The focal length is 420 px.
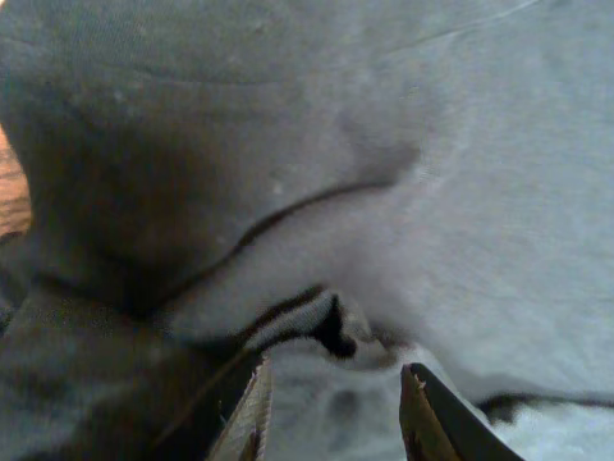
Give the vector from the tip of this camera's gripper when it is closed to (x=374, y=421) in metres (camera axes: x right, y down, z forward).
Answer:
(0.016, 0.031, 0.043)

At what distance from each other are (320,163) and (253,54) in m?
0.035

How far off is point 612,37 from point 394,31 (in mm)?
77

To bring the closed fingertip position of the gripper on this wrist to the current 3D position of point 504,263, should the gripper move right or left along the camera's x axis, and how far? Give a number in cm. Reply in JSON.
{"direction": "right", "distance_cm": 6.3}

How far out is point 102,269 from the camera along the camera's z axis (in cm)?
11.6

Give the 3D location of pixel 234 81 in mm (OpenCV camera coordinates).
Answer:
(-19, -41, 115)

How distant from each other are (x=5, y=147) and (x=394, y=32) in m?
0.108

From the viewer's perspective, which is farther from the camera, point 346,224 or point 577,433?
point 577,433

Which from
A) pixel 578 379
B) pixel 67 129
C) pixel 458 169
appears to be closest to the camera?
pixel 67 129

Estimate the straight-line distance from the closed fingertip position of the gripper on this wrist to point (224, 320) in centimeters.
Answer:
4.1

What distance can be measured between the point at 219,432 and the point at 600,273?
152mm

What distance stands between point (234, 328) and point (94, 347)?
36 mm

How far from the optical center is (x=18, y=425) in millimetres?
97

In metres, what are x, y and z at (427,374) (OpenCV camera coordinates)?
(0.024, 0.029, 0.082)

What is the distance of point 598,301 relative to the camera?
0.151 meters

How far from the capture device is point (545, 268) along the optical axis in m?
0.144

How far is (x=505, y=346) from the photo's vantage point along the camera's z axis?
0.148 meters

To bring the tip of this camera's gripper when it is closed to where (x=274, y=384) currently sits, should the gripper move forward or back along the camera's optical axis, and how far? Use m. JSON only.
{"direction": "forward", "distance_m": 0.033}

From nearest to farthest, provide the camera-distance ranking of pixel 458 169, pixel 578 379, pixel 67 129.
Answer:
pixel 67 129, pixel 458 169, pixel 578 379

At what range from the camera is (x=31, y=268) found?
4.31 inches

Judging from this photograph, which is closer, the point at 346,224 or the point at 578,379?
the point at 346,224

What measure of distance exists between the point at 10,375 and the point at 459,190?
0.426 feet

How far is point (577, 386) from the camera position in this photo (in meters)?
0.158

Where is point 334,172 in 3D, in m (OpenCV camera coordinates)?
(0.008, -0.017, 0.124)

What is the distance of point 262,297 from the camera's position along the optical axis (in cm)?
12.5

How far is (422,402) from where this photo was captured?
0.241 ft
